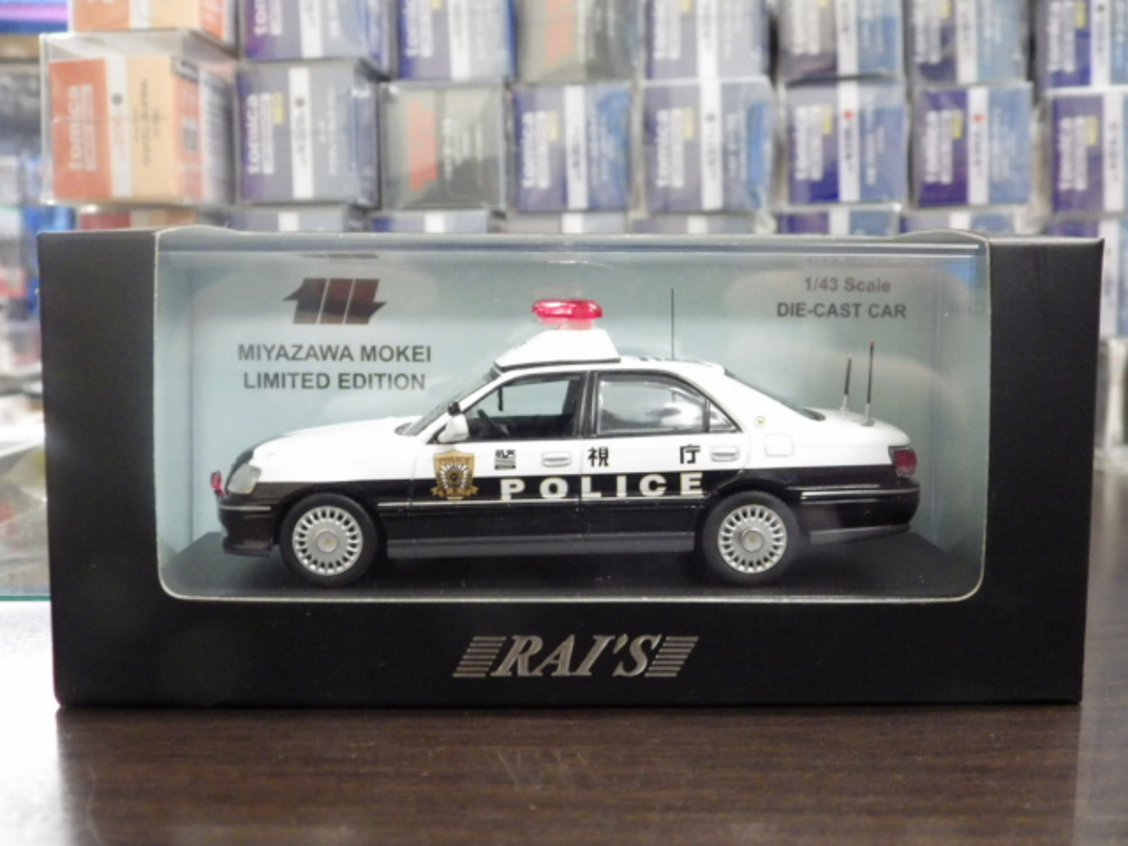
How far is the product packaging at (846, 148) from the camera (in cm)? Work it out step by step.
Opposite edges: (850, 79), (850, 202)
Real size ~ 4.5 cm
Size in pixels = 202 - 79 = 123 px
Focal length ~ 1340 px
Depth = focal length * real size / size in pixels = 1340 * 4.5 / 123 = 49.0 cm
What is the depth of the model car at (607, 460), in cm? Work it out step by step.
Opposite edges: (210, 482), (919, 482)
Real size ~ 11.7 cm
Size in pixels = 919 - 210 = 709 px
Depth = focal length * real size / size in pixels = 1340 * 11.7 / 709 = 22.1 cm
